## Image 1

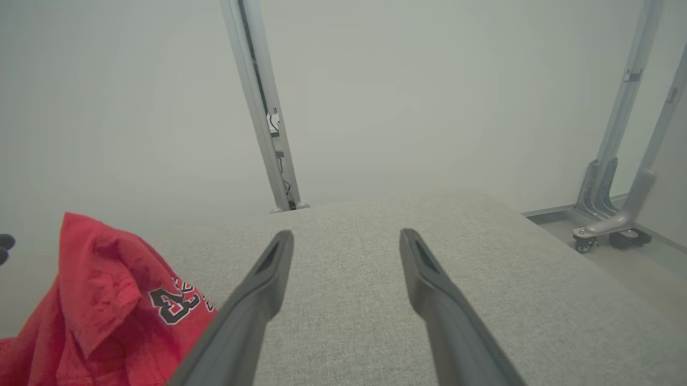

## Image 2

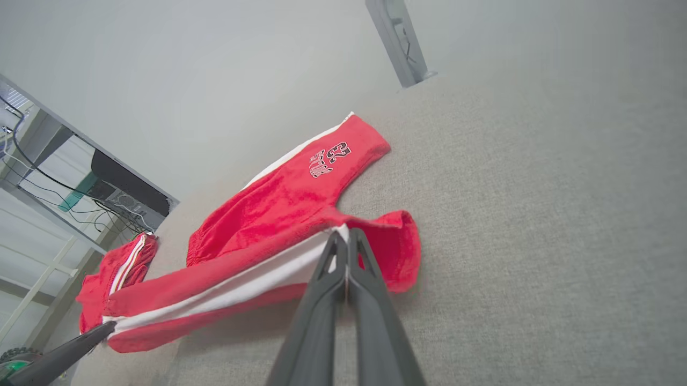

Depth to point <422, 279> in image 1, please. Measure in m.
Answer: 0.079 m.
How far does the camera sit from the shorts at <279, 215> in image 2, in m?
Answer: 0.325 m.
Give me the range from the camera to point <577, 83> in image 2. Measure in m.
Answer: 0.229 m.
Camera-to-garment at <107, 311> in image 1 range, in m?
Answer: 0.145 m.
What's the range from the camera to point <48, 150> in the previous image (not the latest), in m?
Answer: 0.600 m.
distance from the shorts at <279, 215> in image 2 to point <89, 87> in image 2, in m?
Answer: 0.858 m.
